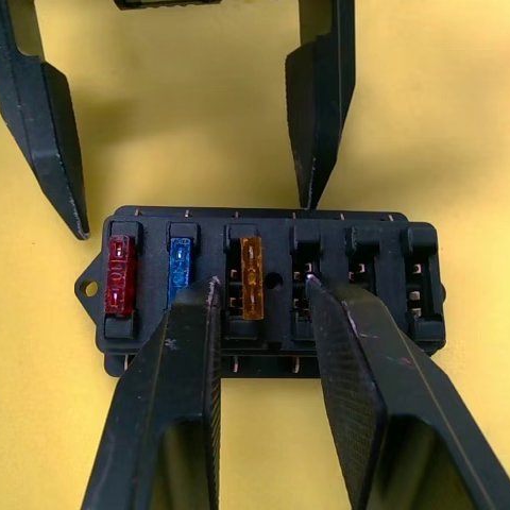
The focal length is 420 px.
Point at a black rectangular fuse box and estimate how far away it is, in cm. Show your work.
Position in the image: (381, 252)
Edge pixels: (259, 376), (261, 210)
Size in pixels = √((261 - 259)² + (376 - 210)²) = 166 px
Physical size ≈ 4.8 cm
Distance = focal length · physical size / size in pixels = 420 · 4.8 / 166 = 12.1 cm
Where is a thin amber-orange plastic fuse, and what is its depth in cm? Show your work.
Position in the image: (252, 250)
Edge pixels: (250, 237), (253, 319)
Size in pixels = √((253 - 250)² + (319 - 237)²) = 82 px
Physical size ≈ 2.1 cm
Distance = focal length · physical size / size in pixels = 420 · 2.1 / 82 = 10.8 cm
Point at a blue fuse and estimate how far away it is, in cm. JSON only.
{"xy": [181, 244], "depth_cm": 11.3}
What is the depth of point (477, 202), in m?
0.146
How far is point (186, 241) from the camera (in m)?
0.113
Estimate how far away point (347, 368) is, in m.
0.069
